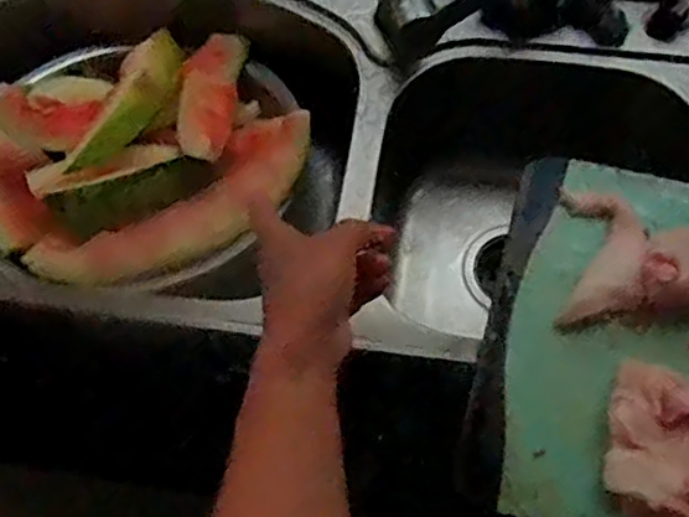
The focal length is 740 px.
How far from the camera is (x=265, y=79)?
2.787 feet

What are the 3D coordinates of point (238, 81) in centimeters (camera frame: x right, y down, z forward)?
(-12.2, -20.5, 85.8)

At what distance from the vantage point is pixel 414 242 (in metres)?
0.829

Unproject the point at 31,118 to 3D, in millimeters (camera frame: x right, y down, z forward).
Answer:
(-309, -138, 734)

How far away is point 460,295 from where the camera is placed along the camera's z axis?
805mm

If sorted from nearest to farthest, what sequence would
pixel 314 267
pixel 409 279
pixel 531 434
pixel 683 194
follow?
1. pixel 314 267
2. pixel 531 434
3. pixel 683 194
4. pixel 409 279

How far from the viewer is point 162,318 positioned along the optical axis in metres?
0.612

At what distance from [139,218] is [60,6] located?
267mm

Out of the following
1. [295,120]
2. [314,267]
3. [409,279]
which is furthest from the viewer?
[409,279]

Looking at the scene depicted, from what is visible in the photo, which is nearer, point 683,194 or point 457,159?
point 683,194

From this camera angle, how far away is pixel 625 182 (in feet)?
2.003

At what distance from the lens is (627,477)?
522 mm

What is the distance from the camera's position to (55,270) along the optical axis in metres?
0.692

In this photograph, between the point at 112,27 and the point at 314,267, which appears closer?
the point at 314,267

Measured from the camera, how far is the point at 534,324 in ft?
1.843

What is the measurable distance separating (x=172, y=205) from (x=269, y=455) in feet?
1.420

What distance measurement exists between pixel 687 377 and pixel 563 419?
101mm

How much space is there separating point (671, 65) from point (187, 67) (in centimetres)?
49.9

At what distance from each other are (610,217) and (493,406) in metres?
0.183

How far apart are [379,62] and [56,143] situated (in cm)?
33.6

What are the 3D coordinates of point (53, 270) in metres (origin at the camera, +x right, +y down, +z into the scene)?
(-0.271, 0.012, 0.691)

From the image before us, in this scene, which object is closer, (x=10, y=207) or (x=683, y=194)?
(x=683, y=194)

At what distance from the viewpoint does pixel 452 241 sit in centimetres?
83.6
